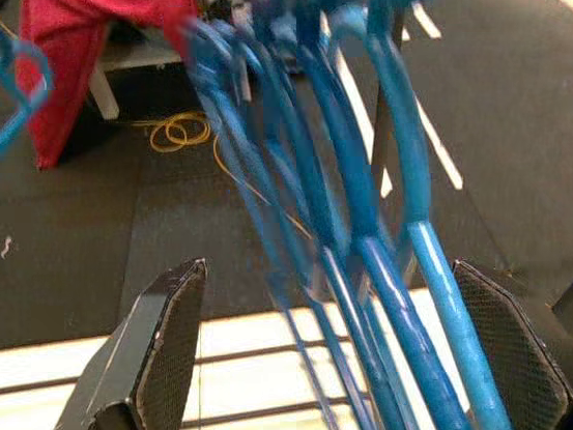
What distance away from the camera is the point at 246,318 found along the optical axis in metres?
0.877

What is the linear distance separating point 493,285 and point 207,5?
39.12 inches

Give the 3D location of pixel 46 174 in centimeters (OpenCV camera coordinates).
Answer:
(-66.2, -11.1, 114.7)

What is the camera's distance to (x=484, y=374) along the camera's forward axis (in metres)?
0.071

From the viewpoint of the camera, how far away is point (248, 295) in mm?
904

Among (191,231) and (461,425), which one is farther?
(191,231)

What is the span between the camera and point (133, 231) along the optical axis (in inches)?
40.02

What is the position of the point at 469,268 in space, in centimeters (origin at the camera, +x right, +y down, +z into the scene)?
(4.5, 1.3, 10.0)

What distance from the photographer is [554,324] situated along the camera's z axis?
8.0cm

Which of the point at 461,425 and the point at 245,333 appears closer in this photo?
the point at 461,425

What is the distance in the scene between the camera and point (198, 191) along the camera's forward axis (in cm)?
109.0

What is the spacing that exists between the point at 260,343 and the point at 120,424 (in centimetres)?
81.8

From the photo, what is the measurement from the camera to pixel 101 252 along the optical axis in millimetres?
981

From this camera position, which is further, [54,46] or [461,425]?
[54,46]

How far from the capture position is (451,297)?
8.3 cm

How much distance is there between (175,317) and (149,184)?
1085mm

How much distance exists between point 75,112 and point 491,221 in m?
1.085
